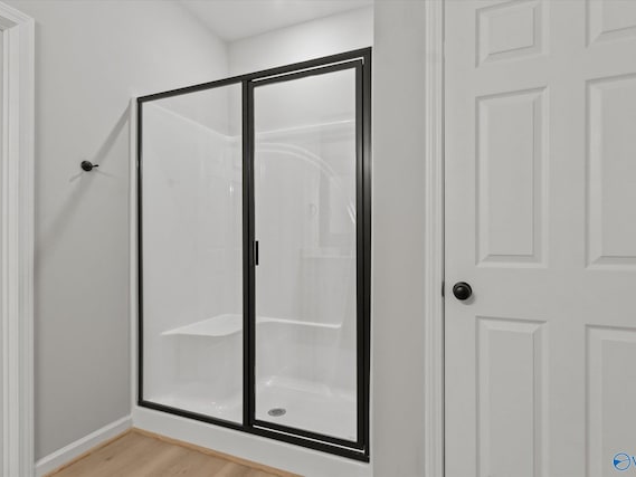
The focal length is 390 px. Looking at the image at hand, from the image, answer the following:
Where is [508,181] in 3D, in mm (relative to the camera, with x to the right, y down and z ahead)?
(624, -187, 1266)

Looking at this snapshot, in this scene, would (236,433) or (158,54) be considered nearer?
(236,433)

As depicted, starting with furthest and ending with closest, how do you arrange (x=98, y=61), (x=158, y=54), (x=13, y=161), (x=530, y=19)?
(x=158, y=54) > (x=98, y=61) > (x=13, y=161) > (x=530, y=19)

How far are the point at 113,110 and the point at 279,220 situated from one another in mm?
1132

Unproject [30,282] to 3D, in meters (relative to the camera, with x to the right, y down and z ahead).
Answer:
(-1.28, 0.19, 1.75)

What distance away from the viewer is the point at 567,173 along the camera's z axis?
1.20 m

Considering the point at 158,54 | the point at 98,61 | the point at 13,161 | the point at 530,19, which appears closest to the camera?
the point at 530,19

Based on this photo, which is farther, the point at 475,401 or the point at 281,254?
the point at 281,254

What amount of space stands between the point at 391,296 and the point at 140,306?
5.17ft

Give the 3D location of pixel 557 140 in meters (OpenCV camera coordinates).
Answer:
(0.75, -0.31, 1.21)

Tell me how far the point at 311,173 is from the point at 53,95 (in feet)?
4.20

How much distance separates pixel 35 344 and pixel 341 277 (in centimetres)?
145

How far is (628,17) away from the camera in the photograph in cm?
112

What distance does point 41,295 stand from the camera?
71.5 inches

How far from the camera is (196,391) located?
7.07 ft

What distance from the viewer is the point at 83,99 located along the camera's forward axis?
6.58ft

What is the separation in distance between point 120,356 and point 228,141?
53.5 inches

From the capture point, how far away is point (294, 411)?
197 cm

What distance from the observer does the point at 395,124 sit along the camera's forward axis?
1.42 meters

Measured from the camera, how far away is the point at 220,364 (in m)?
2.09

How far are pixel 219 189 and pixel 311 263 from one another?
0.63m

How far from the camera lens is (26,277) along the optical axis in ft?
5.67

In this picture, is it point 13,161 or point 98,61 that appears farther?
point 98,61
